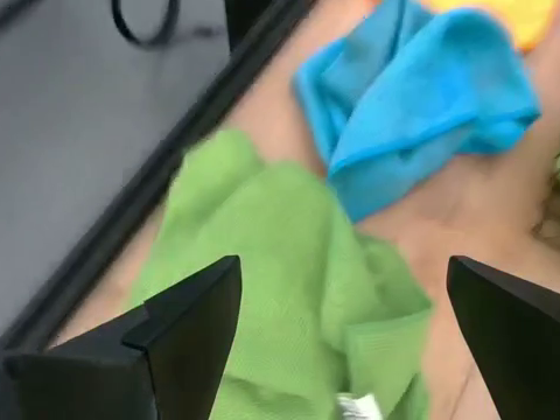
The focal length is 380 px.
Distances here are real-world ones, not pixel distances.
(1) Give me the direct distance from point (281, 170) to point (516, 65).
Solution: 210 millimeters
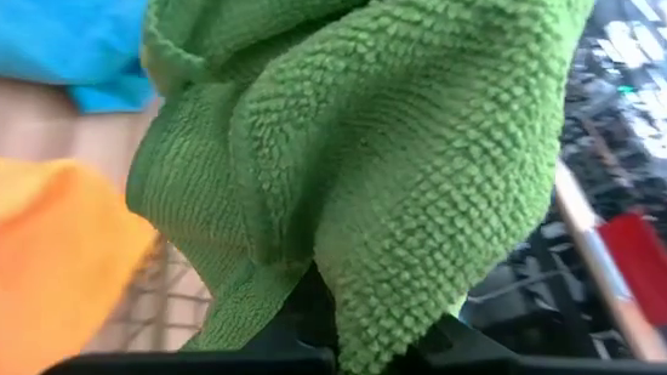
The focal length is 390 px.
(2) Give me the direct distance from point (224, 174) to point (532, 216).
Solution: 71 millimeters
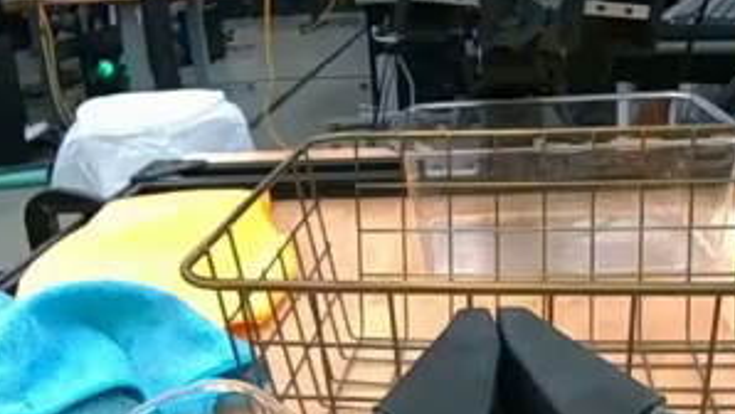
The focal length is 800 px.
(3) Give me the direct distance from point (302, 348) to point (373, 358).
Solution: 46 millimeters
